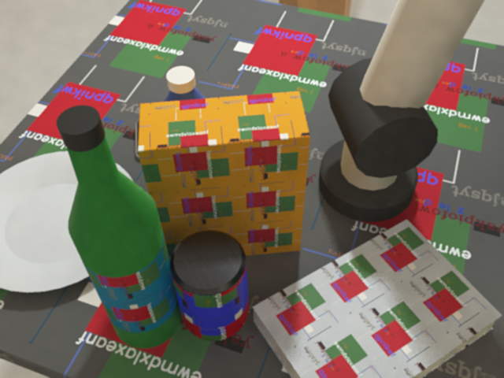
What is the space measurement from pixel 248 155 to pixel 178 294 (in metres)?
0.154

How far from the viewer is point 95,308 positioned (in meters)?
0.628

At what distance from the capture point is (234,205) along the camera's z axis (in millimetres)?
589

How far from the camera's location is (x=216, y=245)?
21.56 inches

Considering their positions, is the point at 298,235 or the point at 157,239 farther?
the point at 298,235

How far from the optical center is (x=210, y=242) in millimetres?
550

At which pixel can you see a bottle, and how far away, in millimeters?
(118, 236), 447 millimeters

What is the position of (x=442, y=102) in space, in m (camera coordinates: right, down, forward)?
(0.286, -0.130, 0.834)

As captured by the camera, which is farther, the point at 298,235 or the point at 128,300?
the point at 298,235

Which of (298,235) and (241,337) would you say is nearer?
(241,337)

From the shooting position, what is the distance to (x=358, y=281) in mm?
608

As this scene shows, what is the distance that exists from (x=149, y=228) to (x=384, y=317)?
272 mm

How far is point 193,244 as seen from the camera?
0.549 meters

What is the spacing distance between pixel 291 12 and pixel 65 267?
1.977ft

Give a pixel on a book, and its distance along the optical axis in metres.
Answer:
[376, 313], 0.584 metres

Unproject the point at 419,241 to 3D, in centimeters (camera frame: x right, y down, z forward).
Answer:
(19.3, 6.0, 64.0)

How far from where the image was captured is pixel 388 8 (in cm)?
238.6

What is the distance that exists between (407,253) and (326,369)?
0.553 feet

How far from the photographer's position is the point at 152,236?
47.2cm
